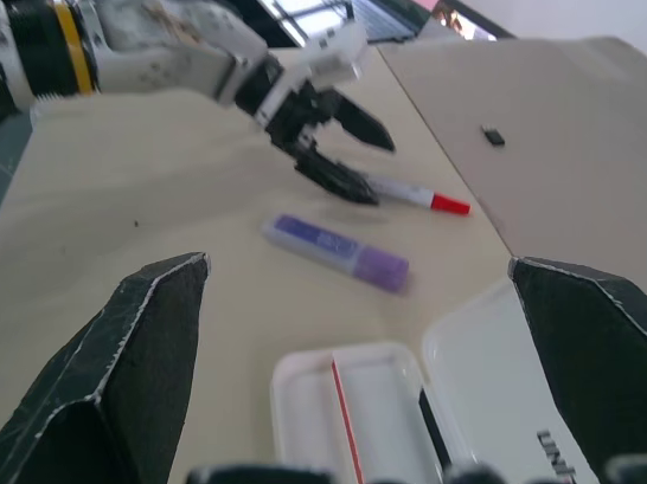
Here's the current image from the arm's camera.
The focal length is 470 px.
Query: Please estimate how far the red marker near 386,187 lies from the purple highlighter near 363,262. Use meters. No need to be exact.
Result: Roughly 0.09m.
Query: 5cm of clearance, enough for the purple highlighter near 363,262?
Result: yes
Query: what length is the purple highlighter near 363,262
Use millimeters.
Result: close to 109mm
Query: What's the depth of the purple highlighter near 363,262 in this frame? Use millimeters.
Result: It's 332mm away.
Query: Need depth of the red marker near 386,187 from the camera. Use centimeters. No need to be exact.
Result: The camera is 40cm from the red marker near 386,187.
